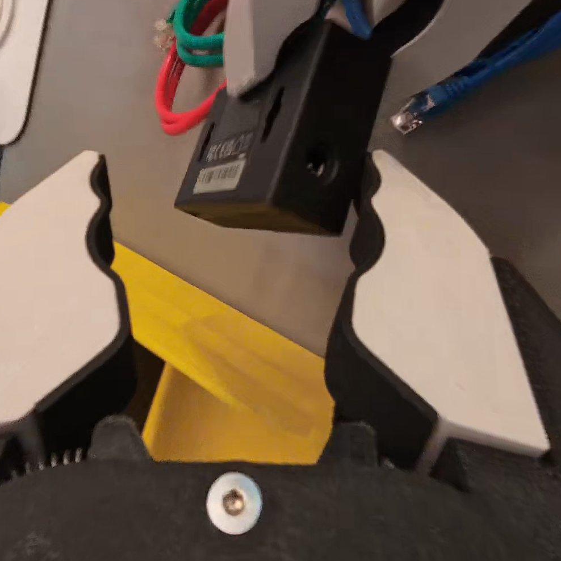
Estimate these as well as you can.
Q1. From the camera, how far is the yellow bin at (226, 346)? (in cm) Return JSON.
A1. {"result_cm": 22.4}

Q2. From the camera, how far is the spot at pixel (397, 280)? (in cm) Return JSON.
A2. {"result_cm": 8.7}

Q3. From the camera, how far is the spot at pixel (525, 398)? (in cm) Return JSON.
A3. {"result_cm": 7.3}

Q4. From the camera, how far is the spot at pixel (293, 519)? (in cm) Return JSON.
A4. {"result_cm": 5.5}

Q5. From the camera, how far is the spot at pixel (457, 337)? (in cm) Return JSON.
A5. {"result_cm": 8.0}

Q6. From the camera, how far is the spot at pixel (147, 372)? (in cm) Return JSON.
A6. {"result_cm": 33.0}

